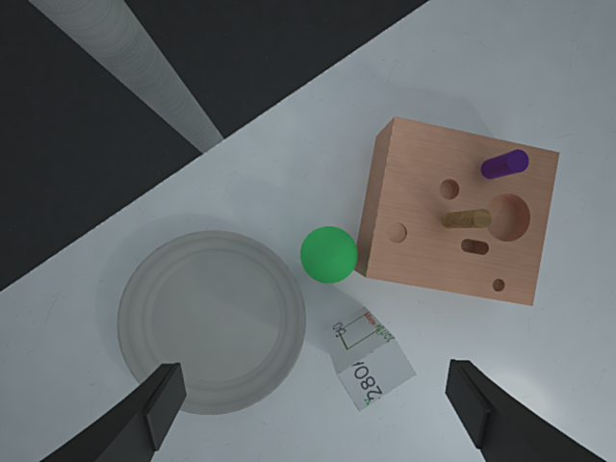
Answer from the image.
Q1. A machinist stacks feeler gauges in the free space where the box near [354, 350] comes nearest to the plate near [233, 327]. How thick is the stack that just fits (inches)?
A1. 0.8

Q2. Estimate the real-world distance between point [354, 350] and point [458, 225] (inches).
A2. 5.4

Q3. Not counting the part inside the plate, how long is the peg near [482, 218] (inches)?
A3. 1.7

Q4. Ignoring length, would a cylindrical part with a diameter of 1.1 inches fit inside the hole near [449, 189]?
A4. no

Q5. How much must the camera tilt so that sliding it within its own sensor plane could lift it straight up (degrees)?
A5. 86

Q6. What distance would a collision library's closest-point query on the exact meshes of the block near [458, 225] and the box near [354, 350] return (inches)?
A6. 1.5

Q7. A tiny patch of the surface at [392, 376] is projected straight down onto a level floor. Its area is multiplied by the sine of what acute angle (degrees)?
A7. 90

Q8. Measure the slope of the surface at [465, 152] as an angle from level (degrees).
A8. 0

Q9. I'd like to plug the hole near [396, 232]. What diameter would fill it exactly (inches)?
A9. 0.8

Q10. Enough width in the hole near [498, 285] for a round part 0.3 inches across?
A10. yes

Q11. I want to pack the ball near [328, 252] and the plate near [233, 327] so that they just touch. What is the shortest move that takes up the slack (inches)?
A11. 0.6

